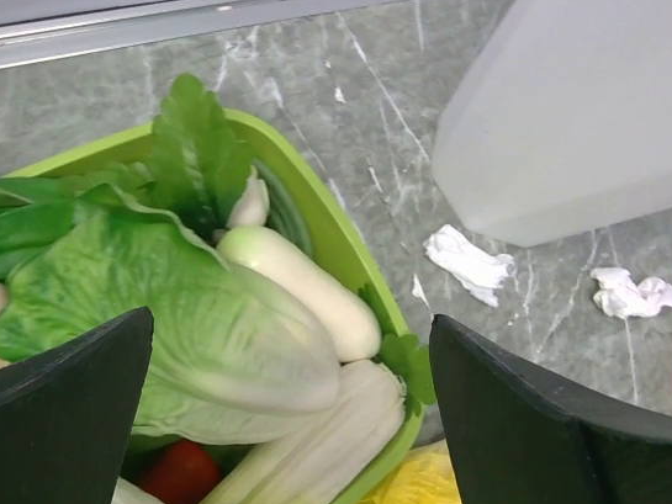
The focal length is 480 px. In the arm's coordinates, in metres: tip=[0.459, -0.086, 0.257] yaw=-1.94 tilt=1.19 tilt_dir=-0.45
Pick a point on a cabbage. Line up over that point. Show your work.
Cabbage: at (243, 367)
Spot straight below the gripper: (261, 358)
Error right in the picture ≈ -0.008 m
Error up in the picture ≈ -0.004 m
Picture right, in the arm's axes = (cos(yaw), sin(yaw)) = (cos(-1.94), sin(-1.94)) = (-0.361, -0.933)
Picture up, in the arm's axes = (-sin(yaw), cos(yaw)) = (0.933, -0.361)
Move = error right · picture right + error up · picture up = -0.008 · (-0.361, -0.933) + (-0.004) · (0.933, -0.361) = (-0.001, 0.009) m
New position = tip + move = (0.459, -0.086) + (-0.001, 0.009) = (0.458, -0.077) m
Distance to move = √((-0.001)² + 0.009²) = 0.009 m
Already lined up (within 0.02 m)? 0.009 < 0.02, so yes
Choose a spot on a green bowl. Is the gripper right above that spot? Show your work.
Green bowl: at (342, 254)
Spot straight below the gripper: (261, 358)
Error right in the picture ≈ 0.062 m
Error up in the picture ≈ 0.084 m
Picture right, in the arm's axes = (cos(yaw), sin(yaw)) = (cos(-1.94), sin(-1.94)) = (-0.361, -0.933)
Picture up, in the arm's axes = (-sin(yaw), cos(yaw)) = (0.933, -0.361)
Move = error right · picture right + error up · picture up = 0.062 · (-0.361, -0.933) + 0.084 · (0.933, -0.361) = (0.056, -0.088) m
New position = tip + move = (0.459, -0.086) + (0.056, -0.088) = (0.515, -0.174) m
Distance to move = √(0.056² + (-0.088)²) = 0.104 m
Lined up (within 0.02 m)? 0.104 ≥ 0.02, so no
